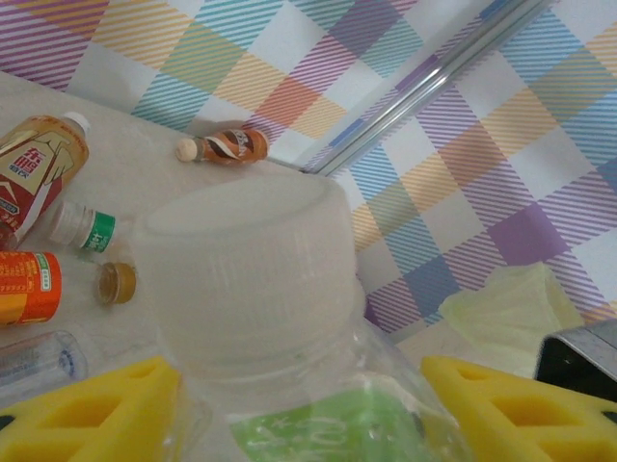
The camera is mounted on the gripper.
can u tell if the orange label at x=31, y=276 is left or right of gripper left
Where's the tall orange juice bottle at x=43, y=151 relative to the claw, left or right? left
From the fingertips, how far forward (along the gripper axis) is the tall orange juice bottle at x=43, y=151 (cm)? Number only. 26.8
depth from camera for the orange label at x=31, y=276
Answer in cm. Number only. 28.3
